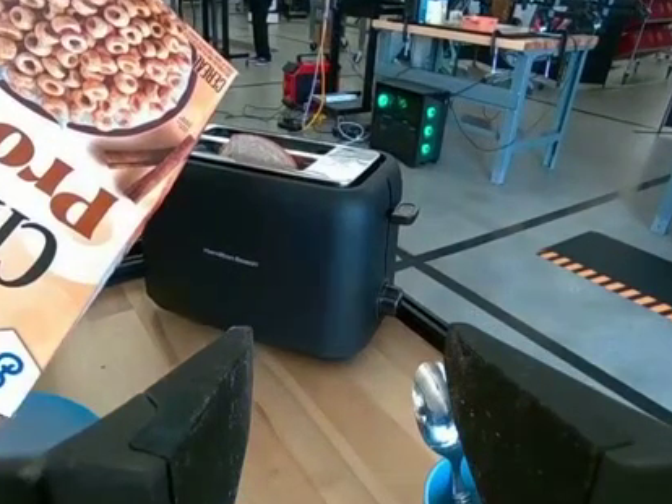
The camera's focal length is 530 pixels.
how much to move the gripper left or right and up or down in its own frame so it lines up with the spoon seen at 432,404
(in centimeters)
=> 6.5 to the right, 11.5 down
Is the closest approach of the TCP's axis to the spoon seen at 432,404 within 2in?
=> no
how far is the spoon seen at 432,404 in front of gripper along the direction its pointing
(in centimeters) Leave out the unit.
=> 14.5
